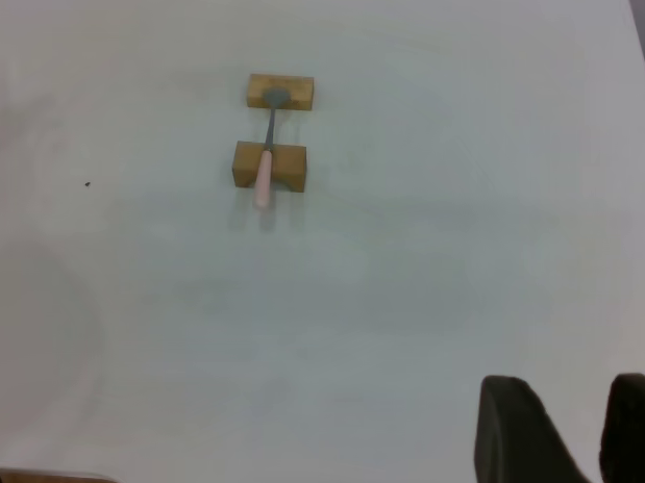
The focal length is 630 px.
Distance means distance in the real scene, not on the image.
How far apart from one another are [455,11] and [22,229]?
1.546ft

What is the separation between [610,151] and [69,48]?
0.521 metres

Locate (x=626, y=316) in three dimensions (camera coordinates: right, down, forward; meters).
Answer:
(0.236, 0.059, 0.500)

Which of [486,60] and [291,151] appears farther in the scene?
[486,60]

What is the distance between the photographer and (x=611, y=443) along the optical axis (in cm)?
12.6

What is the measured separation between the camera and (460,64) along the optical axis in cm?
63.1

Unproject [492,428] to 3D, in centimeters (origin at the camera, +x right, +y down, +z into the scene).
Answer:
(2.9, 3.2, 10.8)

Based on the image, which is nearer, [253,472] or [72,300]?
[253,472]

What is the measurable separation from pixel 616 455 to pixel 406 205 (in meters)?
0.429

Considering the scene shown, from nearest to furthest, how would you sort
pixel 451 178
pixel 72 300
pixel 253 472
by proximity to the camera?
pixel 253 472 < pixel 72 300 < pixel 451 178

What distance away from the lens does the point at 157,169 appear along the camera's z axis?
557mm

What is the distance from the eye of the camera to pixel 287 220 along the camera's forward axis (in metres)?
0.535

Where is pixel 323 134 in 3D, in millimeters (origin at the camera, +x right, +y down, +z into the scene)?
(1, -98, 582)

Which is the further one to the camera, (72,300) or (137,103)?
(137,103)

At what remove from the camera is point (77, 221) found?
0.528m

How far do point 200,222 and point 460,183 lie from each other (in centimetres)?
22.7

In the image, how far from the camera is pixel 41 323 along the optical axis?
1.582 ft

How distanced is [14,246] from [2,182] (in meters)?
0.066

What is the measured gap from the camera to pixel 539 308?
1.645ft

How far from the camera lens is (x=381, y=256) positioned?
1.706 feet

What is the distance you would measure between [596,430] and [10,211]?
48.7 centimetres

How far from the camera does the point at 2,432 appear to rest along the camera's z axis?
0.441m

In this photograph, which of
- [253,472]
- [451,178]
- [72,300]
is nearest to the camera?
[253,472]
